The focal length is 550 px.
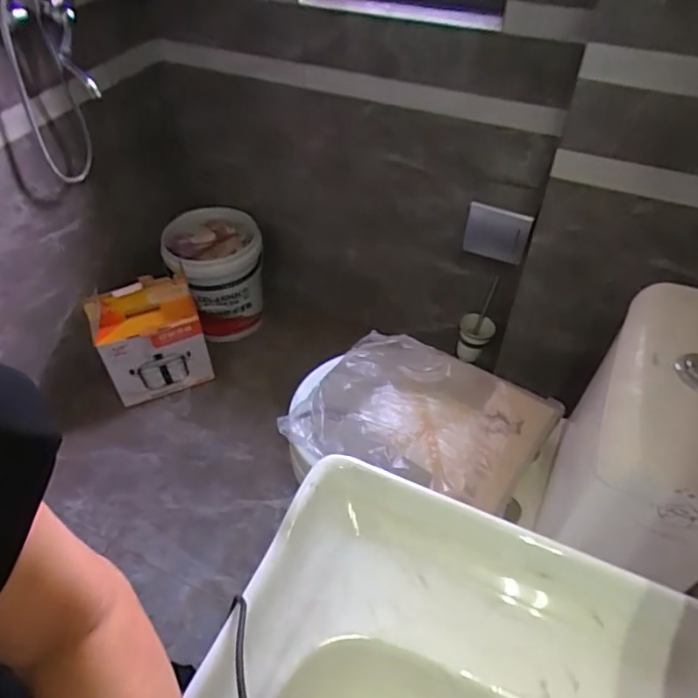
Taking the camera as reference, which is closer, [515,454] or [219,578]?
[515,454]

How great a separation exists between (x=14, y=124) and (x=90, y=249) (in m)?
0.391

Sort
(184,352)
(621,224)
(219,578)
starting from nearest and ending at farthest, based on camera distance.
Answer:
(621,224) → (219,578) → (184,352)

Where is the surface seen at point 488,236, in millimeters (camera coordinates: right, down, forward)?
(353, -284, 1387)

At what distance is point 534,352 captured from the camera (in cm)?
146.8

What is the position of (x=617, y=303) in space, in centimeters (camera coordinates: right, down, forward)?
(62.1, -10.4, 127.0)

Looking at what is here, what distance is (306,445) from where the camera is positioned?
1014 mm

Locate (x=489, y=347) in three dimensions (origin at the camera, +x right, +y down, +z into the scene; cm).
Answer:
(41.1, -0.4, 160.7)

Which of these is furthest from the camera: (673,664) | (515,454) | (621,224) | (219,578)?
(219,578)

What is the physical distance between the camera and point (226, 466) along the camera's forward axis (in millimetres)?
1577

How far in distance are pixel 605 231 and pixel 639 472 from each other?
0.669 m

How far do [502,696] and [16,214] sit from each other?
1.468 meters

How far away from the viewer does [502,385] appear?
108.9 centimetres

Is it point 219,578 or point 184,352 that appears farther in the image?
point 184,352

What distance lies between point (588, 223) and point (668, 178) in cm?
17.7

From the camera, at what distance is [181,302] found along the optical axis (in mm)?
1647

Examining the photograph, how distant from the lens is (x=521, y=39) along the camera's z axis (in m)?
1.005

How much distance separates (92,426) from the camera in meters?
1.670

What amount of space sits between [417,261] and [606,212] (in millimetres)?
629

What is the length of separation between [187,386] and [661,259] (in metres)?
1.362

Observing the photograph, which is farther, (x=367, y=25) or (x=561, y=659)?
(x=367, y=25)

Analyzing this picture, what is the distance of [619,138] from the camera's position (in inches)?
38.83

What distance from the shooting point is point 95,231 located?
161.3 cm
